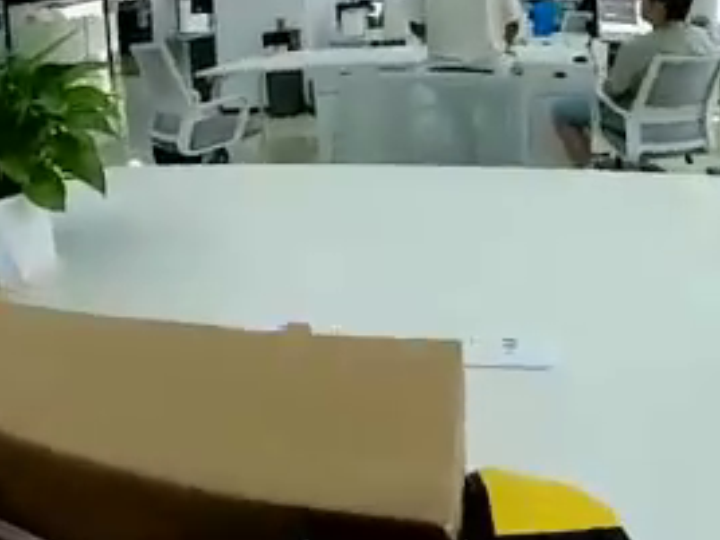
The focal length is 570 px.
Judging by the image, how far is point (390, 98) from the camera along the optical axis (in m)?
2.86

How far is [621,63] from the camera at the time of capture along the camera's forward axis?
7.442 feet

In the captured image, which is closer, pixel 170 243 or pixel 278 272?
pixel 278 272

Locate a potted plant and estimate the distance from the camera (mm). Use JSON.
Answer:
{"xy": [6, 141], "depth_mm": 605}

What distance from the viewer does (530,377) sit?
474 millimetres

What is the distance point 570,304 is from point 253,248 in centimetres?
42.6

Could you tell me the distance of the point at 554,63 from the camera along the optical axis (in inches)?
107.83

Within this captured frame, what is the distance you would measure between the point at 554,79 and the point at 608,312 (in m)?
2.60

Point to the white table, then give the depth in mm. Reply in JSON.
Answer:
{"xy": [664, 342], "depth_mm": 490}

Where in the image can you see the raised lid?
[127, 409]

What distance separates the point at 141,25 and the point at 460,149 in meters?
4.13

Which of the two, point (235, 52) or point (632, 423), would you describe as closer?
point (632, 423)

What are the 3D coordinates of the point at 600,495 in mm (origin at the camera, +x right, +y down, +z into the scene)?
(160, 160, 345)

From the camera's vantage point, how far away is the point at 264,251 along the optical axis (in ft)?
2.51

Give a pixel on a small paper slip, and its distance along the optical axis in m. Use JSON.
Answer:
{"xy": [509, 353], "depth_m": 0.509}

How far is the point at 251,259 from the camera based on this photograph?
74.2 cm

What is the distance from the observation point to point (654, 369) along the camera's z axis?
458mm

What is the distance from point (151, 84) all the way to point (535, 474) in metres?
2.71

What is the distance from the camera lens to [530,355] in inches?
19.80

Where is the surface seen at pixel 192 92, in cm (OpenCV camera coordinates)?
(-84.6, -85.0, 262.1)
